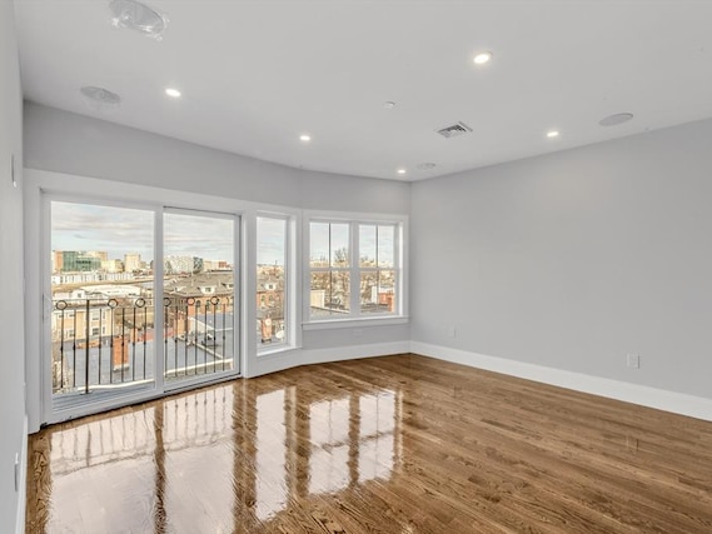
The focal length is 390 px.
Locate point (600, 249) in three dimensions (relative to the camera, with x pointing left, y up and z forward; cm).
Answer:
(-269, 19, 420)

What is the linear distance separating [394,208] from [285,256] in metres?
1.89

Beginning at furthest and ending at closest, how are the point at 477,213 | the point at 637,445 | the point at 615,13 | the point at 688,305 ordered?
the point at 477,213 → the point at 688,305 → the point at 637,445 → the point at 615,13

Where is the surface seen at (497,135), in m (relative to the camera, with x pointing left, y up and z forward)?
(-1.47, 1.36, 3.98)

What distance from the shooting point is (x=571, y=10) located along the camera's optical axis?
2.05 m

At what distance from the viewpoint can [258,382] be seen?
462 cm

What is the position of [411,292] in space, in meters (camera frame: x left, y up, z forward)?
(-0.89, -0.40, 6.19)

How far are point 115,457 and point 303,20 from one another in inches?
125

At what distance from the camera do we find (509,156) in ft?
15.6

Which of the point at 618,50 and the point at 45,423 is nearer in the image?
the point at 618,50

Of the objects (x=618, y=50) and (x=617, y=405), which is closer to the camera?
(x=618, y=50)

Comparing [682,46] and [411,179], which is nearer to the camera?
[682,46]

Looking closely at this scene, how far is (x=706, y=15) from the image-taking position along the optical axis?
2076mm

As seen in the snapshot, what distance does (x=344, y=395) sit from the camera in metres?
4.12

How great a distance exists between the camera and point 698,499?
232 centimetres

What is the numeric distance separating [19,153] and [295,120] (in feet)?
6.71

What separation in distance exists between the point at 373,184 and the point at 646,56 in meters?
3.80

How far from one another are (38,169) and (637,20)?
173 inches

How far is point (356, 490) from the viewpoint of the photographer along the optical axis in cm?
240

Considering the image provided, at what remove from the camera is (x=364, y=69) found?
268cm

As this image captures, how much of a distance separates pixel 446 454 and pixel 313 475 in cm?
99

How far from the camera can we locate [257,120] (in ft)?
11.8

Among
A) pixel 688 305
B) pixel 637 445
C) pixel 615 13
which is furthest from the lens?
pixel 688 305
